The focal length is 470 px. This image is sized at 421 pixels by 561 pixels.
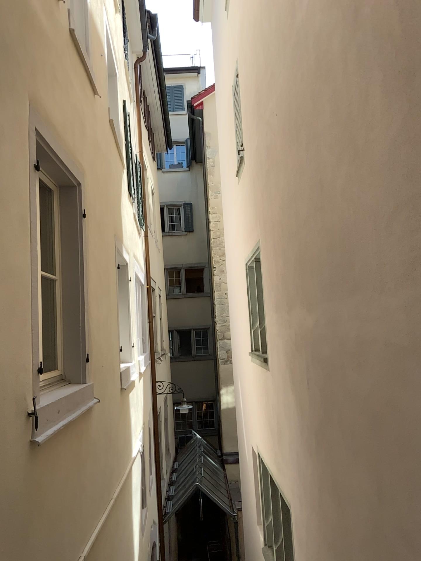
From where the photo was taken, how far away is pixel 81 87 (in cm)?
377

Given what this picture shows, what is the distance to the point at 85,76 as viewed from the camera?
3.96 meters

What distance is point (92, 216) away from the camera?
3951 mm

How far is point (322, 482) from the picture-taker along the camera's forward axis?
3.11m

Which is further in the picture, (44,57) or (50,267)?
(50,267)

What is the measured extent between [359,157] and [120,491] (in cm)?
386

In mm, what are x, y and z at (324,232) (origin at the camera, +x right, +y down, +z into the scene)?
(674, -278, 2783)

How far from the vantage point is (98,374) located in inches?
157

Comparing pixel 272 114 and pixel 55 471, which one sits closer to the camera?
pixel 55 471

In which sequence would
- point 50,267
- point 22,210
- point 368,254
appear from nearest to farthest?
point 368,254, point 22,210, point 50,267

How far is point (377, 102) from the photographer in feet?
6.21

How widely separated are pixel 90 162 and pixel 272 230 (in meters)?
1.78

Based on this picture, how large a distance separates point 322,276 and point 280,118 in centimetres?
156

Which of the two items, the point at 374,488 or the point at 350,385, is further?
the point at 350,385

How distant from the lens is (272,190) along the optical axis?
4340 millimetres

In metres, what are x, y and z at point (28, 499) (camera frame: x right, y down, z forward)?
(-0.85, 1.03, 2.18)

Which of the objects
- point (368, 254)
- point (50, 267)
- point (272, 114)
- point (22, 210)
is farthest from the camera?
point (272, 114)

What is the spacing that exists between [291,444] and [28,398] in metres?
2.53

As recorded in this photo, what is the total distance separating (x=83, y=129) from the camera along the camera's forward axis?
3.75m

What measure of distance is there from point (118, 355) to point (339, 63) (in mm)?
3575

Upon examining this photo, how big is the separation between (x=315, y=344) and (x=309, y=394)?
1.51ft

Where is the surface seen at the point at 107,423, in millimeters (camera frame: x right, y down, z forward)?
(-909, 1261, 4086)

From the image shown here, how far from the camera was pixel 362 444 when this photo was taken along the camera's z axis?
2324mm
